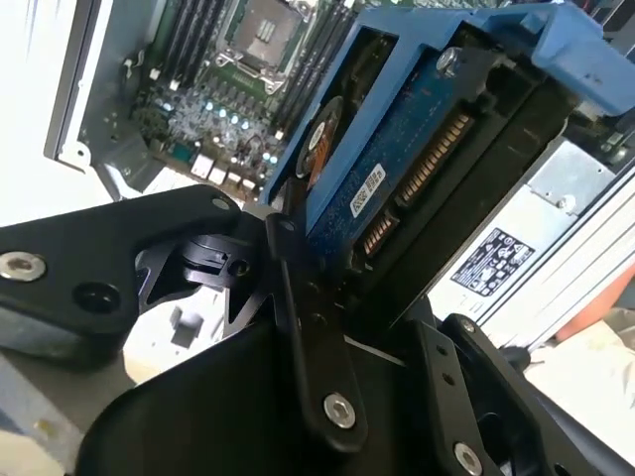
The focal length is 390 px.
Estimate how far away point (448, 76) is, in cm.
9.6
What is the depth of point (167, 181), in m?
0.40
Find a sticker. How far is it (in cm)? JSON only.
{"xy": [371, 183], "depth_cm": 11.1}
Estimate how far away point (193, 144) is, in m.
0.44
